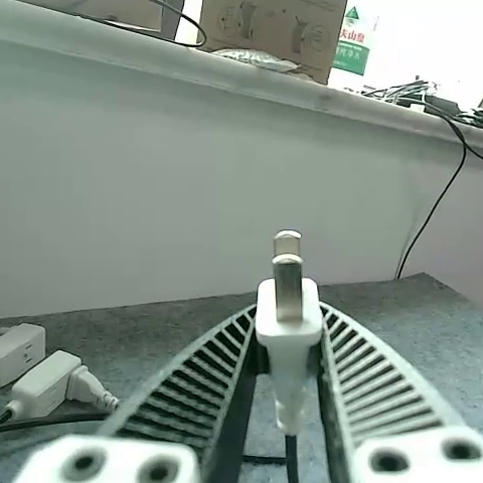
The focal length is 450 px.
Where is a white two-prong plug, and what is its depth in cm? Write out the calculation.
Position in the image: (287, 301)
Endpoints: (257, 333), (321, 333)
Size in pixels = 321 - 257 = 64 px
Real size: about 1.6 cm
Depth = focal length * real size / size in pixels = 450 * 1.6 / 64 = 11.2 cm
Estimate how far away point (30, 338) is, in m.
0.35
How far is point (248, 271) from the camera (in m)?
0.57
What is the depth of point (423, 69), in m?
0.97
